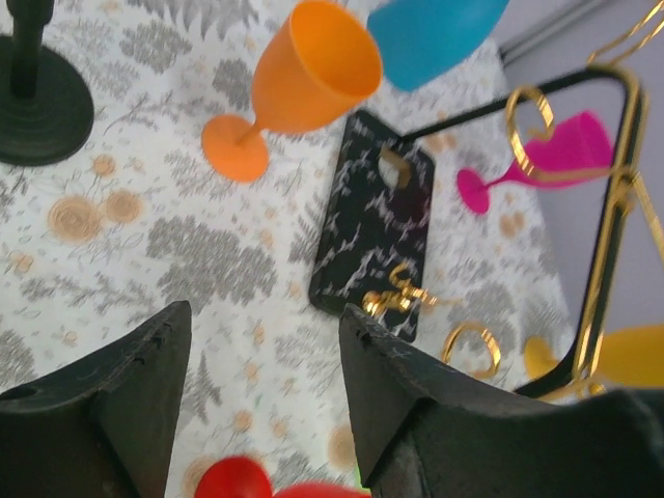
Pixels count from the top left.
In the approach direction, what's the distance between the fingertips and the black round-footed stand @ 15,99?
Looks like 22.7 cm.

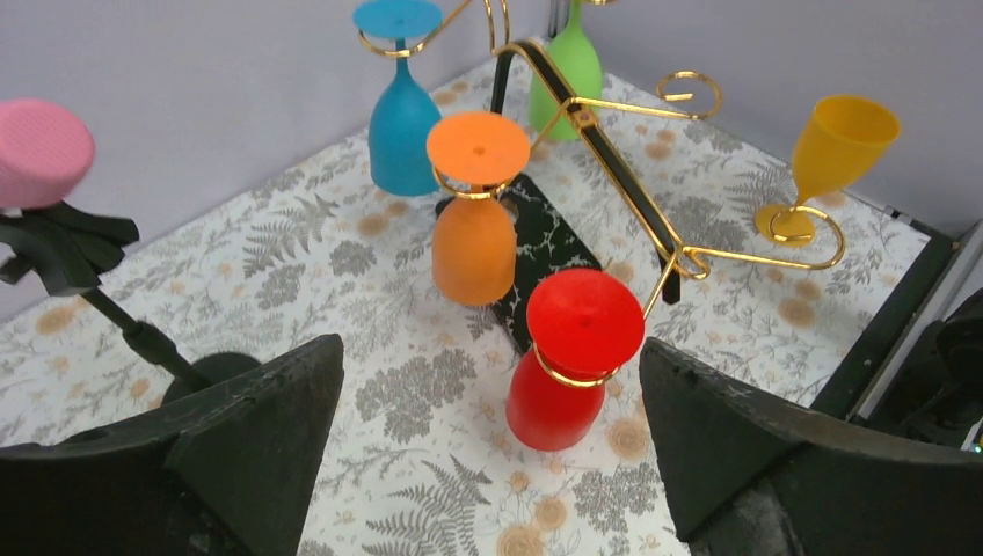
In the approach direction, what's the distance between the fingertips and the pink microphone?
Looks like 10.4 cm.

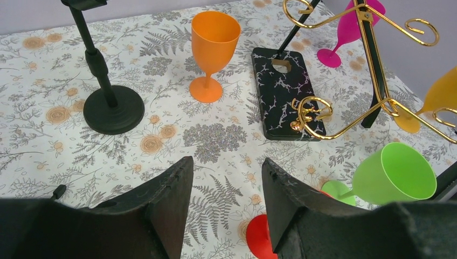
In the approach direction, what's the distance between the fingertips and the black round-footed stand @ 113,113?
Looks like 22.6 cm.

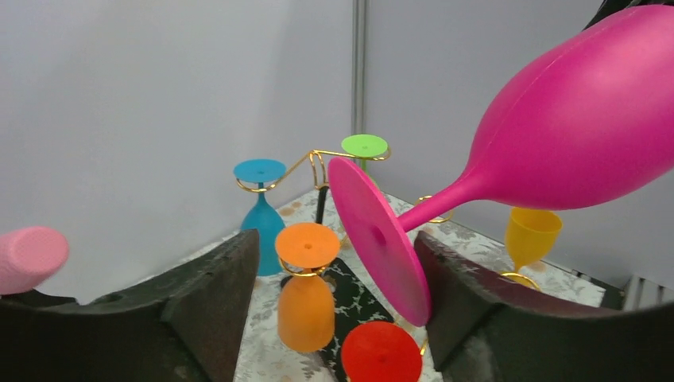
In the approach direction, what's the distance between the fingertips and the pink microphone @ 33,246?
Looks like 4.3 cm.

